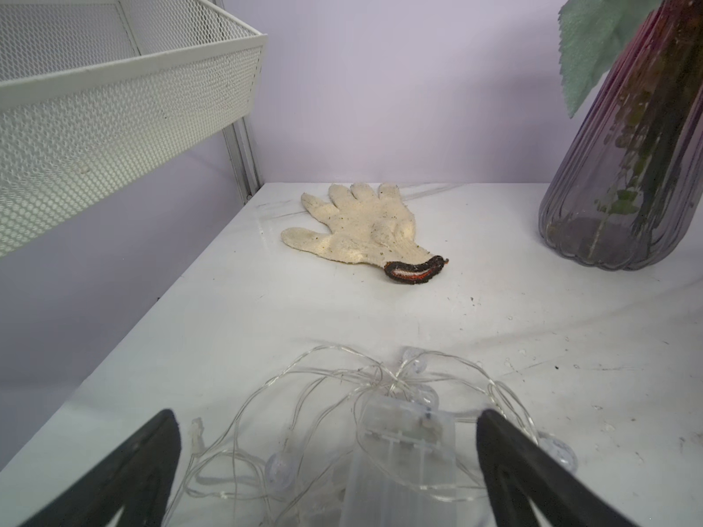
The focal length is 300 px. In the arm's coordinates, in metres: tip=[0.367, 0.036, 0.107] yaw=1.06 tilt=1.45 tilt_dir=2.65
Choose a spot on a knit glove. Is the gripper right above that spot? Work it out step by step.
Knit glove: at (355, 227)
Going straight down, the gripper lands: below the image
Gap right in the image ≈ 0.018 m
Gap up in the image ≈ 0.258 m
Image right, in the arm's axes = (cos(yaw), sin(yaw)) = (cos(1.06), sin(1.06)) = (0.489, 0.872)
Image up, in the arm's axes = (-sin(yaw), cos(yaw)) = (-0.872, 0.489)
Move = gap right × image right + gap up × image up = 0.018 × (0.489, 0.872) + 0.258 × (-0.872, 0.489) = (-0.216, 0.142) m
Goal = tip + move = (0.367, 0.036) + (-0.216, 0.142) = (0.151, 0.178) m
Distance to move = √((-0.216)² + 0.142²) = 0.258 m
Lined up (within 0.02 m)? 0.258 ≥ 0.02, so no
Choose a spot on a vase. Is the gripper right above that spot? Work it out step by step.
Vase: at (611, 219)
Going straight down, the gripper lands: below the image
Gap right in the image ≈ 0.224 m
Gap up in the image ≈ 0.165 m
Image right, in the arm's axes = (cos(yaw), sin(yaw)) = (cos(1.06), sin(1.06)) = (0.489, 0.872)
Image up, in the arm's axes = (-sin(yaw), cos(yaw)) = (-0.872, 0.489)
Move = gap right × image right + gap up × image up = 0.224 × (0.489, 0.872) + 0.165 × (-0.872, 0.489) = (-0.034, 0.276) m
Goal = tip + move = (0.367, 0.036) + (-0.034, 0.276) = (0.333, 0.312) m
Distance to move = √((-0.034)² + 0.276²) = 0.278 m
Lined up (within 0.02 m)? 0.278 ≥ 0.02, so no
